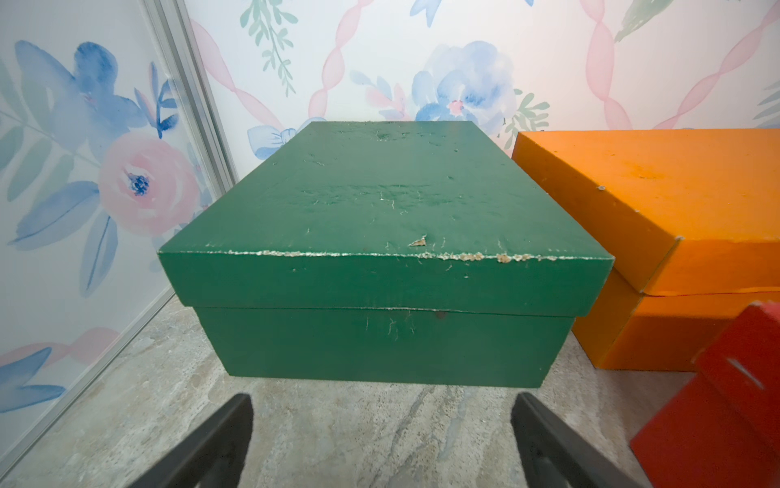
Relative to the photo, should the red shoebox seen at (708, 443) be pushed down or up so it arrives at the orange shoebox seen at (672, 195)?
up
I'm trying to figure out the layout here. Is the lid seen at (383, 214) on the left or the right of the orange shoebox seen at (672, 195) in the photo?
left
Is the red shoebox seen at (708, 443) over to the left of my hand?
no
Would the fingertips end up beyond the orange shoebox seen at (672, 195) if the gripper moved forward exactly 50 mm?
no
